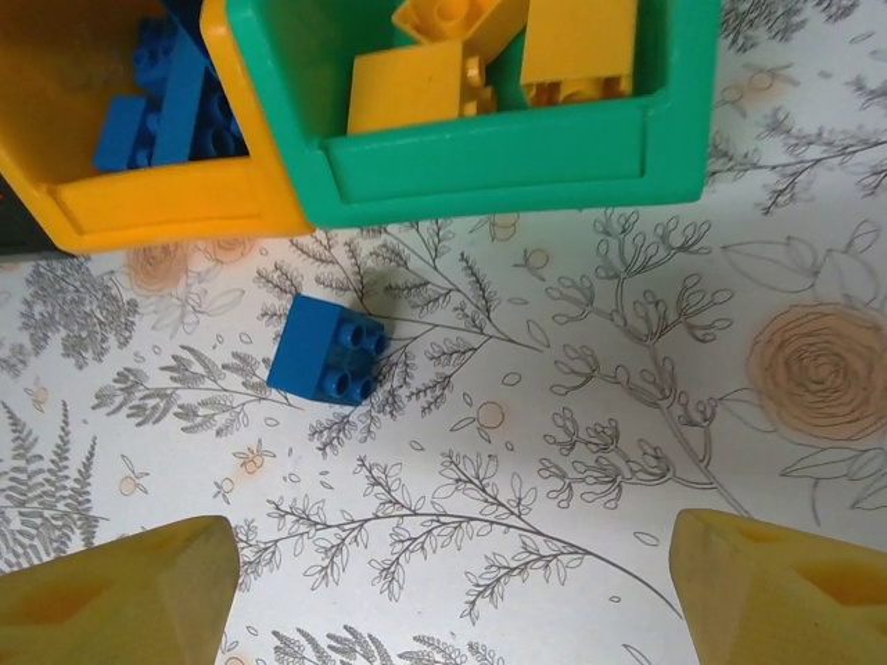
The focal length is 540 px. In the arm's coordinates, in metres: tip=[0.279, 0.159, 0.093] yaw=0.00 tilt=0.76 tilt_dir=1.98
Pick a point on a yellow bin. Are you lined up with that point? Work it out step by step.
Yellow bin: at (153, 208)
Where the gripper would land if lowered vertically: (545, 506)
Error right in the image ≈ -0.129 m
Error up in the image ≈ 0.107 m
Image right, in the arm's axes = (cos(yaw), sin(yaw)) = (cos(0.00), sin(0.00)) = (1.000, 0.000)
Image up, in the arm's axes = (-sin(yaw), cos(yaw)) = (0.000, 1.000)
Move = error right × image right + error up × image up = -0.129 × (1.000, 0.000) + 0.107 × (0.000, 1.000) = (-0.129, 0.107) m
New position = tip + move = (0.279, 0.159) + (-0.129, 0.107) = (0.150, 0.266) m
Distance to move = √((-0.129)² + 0.107²) = 0.168 m
Lined up (within 0.02 m)? 0.168 ≥ 0.02, so no
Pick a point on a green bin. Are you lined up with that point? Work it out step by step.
Green bin: at (485, 166)
Where the gripper would land if lowered vertically: (545, 506)
Error right in the image ≈ -0.003 m
Error up in the image ≈ 0.095 m
Image right, in the arm's axes = (cos(yaw), sin(yaw)) = (cos(0.00), sin(0.00)) = (1.000, 0.000)
Image up, in the arm's axes = (-sin(yaw), cos(yaw)) = (0.000, 1.000)
Move = error right × image right + error up × image up = -0.003 × (1.000, 0.000) + 0.095 × (0.000, 1.000) = (-0.003, 0.095) m
New position = tip + move = (0.279, 0.159) + (-0.003, 0.095) = (0.276, 0.254) m
Distance to move = √((-0.003)² + 0.095²) = 0.095 m
Lined up (within 0.02 m)? 0.095 ≥ 0.02, so no
